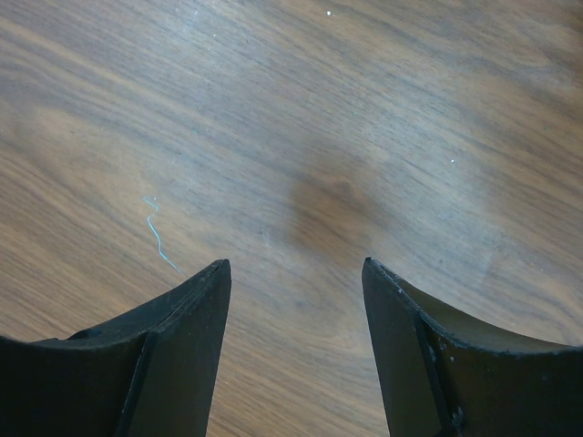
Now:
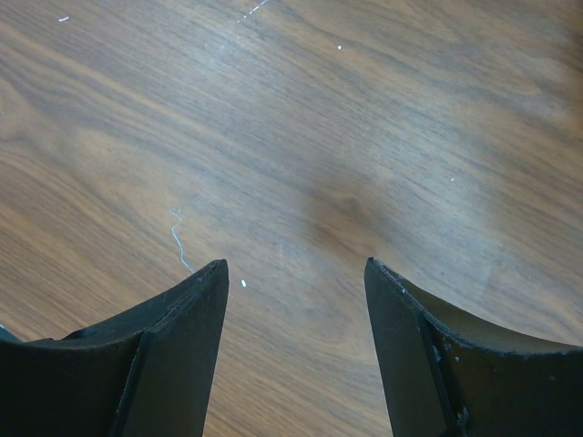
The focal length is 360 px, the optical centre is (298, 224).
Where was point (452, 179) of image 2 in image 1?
[452, 160]
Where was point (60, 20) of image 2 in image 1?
out of view
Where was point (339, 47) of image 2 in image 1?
[328, 13]
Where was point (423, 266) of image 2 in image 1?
[420, 254]
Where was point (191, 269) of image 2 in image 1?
[171, 262]
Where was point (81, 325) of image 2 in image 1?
[54, 324]
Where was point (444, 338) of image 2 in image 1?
on the gripper
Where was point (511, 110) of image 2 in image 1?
[517, 84]
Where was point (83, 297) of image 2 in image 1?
[53, 294]
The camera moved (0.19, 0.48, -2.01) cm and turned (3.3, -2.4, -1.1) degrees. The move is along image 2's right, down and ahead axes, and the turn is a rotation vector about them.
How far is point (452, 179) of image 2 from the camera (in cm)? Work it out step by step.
Match in image 1: (452, 160)
Lens distortion: small
Corrected for the turn = (452, 160) rotated by (-3.3, 2.4, 1.1) degrees = (470, 183)
Disparity in x = 470 - 452 = 18 px
Pixels from centre = 470 - 298 = 172 px
Depth = (focal length · move right - pixels from centre · move ahead) / disparity = (360 · 0.19 - 172 · (-2.01)) / 18 = (68.4 - (-345.72)) / 18 = 414.12 / 18 = 23.0 cm
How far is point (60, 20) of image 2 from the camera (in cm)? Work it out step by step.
Match in image 1: out of view, so can't triangulate
Estimated depth ≈ 26.4 cm
